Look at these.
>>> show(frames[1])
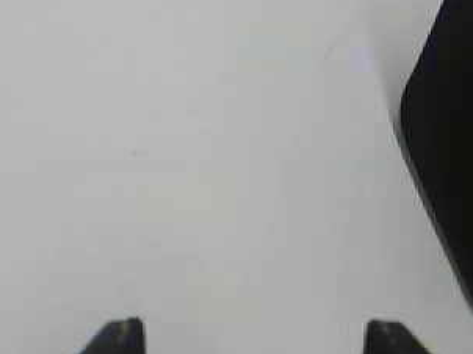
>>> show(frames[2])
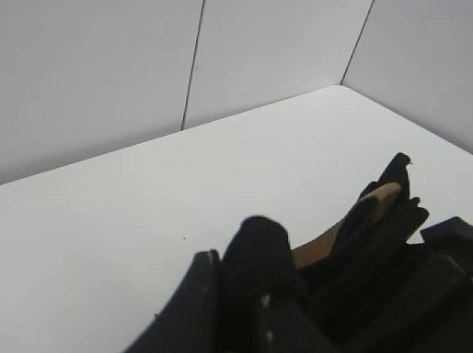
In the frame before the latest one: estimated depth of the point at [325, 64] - 532 millimetres
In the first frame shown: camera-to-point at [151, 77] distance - 522 millimetres
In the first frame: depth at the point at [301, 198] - 447 millimetres
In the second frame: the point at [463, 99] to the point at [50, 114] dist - 606 millimetres
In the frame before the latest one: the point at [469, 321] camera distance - 389 millimetres
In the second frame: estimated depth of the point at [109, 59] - 489 millimetres
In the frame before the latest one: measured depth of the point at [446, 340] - 382 millimetres
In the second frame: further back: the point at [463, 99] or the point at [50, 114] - the point at [463, 99]
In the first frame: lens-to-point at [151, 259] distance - 416 millimetres
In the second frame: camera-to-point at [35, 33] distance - 425 millimetres
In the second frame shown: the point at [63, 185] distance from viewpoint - 436 millimetres
